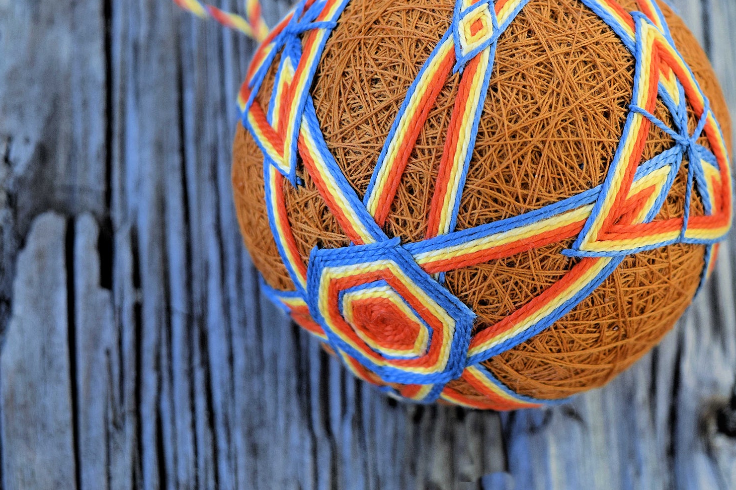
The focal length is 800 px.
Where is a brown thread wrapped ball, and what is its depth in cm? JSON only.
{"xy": [507, 163], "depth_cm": 10.5}
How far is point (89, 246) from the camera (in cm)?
16.2
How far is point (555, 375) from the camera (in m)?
0.117
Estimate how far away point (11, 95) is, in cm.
16.7
